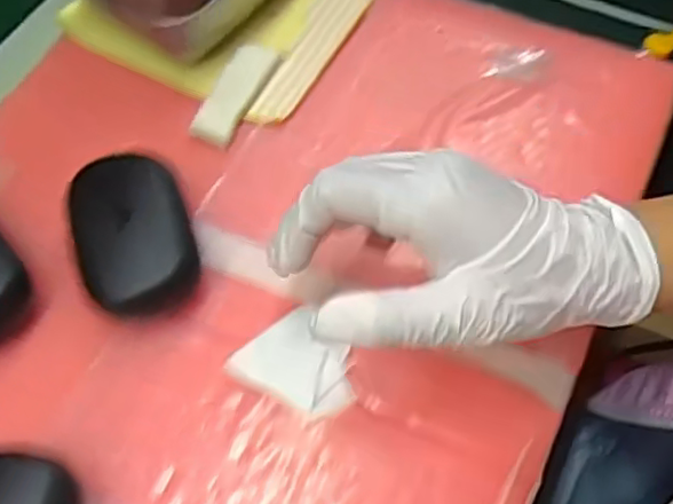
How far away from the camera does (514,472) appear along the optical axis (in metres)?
0.315

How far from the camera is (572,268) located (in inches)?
10.59

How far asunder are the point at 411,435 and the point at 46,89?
0.904 feet

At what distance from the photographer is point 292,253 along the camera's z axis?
28.3 cm

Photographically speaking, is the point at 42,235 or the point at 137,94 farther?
the point at 137,94

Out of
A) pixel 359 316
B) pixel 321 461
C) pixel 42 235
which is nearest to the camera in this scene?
pixel 359 316

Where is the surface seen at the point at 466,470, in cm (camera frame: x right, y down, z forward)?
(5.7, 9.6, 31.5)

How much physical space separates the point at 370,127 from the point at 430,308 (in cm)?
17.6

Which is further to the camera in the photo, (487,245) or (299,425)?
(299,425)

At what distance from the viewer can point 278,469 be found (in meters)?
0.309

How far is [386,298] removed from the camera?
254 millimetres

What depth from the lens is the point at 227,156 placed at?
1.282 ft

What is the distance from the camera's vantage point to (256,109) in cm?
40.2

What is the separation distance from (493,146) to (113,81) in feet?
0.724

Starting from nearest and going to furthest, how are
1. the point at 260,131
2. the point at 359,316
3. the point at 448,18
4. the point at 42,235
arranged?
the point at 359,316
the point at 42,235
the point at 260,131
the point at 448,18

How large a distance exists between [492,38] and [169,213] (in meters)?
0.223

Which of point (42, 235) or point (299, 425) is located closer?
point (299, 425)

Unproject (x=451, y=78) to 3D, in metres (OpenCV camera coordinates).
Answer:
(0.067, -0.102, 0.419)

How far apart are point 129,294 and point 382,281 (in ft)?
0.397

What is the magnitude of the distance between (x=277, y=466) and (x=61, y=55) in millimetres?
265

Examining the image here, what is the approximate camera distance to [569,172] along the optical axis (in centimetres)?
39.7

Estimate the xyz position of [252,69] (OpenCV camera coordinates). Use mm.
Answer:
(-49, -107, 416)

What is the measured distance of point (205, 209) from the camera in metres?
0.373
